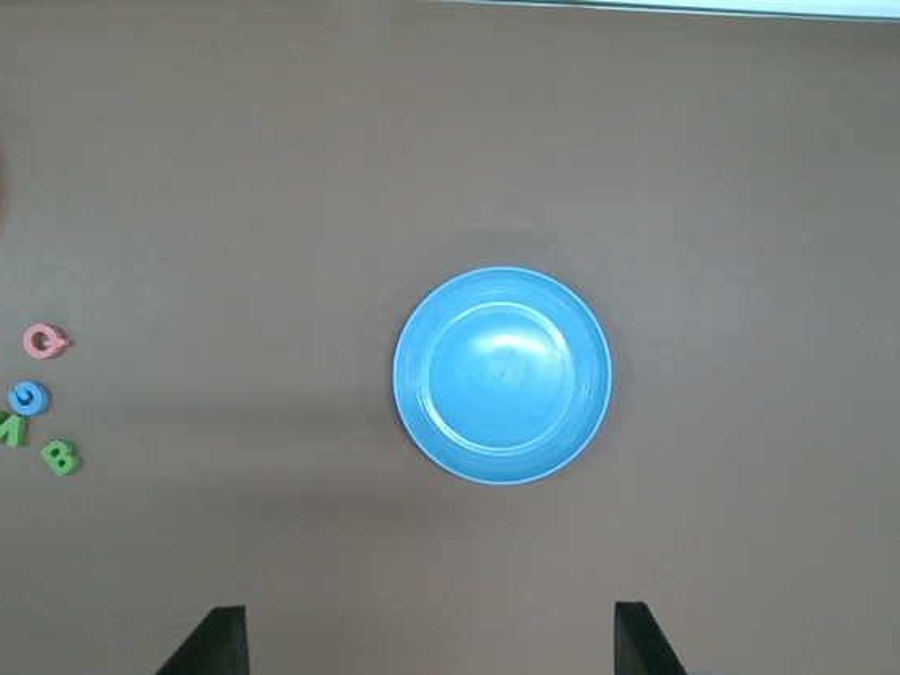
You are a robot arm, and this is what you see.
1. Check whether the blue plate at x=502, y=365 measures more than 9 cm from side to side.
Yes.
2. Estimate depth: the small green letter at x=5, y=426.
58.9 cm.
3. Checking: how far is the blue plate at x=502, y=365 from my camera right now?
57.9 cm.
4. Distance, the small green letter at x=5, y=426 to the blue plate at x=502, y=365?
47.8 cm.
